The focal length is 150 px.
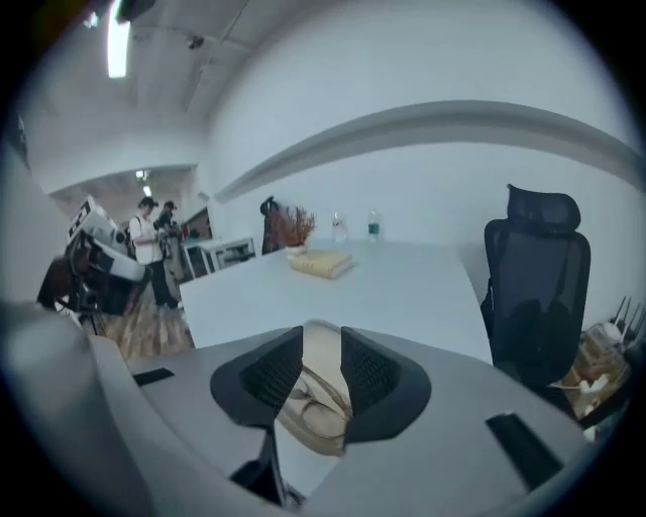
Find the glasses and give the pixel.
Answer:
[311,408]

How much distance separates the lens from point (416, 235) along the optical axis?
814 mm

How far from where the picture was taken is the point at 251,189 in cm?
166.9

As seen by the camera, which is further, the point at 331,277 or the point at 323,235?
the point at 323,235

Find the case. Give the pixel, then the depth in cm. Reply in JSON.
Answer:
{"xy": [321, 356], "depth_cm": 19.2}

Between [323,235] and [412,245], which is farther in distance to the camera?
[323,235]

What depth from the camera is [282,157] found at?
3.764 ft

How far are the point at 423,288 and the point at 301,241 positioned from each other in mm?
513

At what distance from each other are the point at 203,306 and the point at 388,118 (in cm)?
118.9

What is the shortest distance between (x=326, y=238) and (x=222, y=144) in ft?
6.714

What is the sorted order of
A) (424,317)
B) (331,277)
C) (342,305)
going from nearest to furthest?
(424,317), (342,305), (331,277)

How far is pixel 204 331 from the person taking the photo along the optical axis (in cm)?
28.9

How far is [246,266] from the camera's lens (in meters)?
0.746

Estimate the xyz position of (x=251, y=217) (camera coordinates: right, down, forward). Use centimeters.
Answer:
(-90.9, -47.8, 182.7)

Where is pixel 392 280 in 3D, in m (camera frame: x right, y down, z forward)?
(0.220, 0.080, 0.457)

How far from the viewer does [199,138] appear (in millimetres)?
1821

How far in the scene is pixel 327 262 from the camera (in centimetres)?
55.1

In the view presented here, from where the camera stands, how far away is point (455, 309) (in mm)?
275

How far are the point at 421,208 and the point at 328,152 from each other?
0.733 m
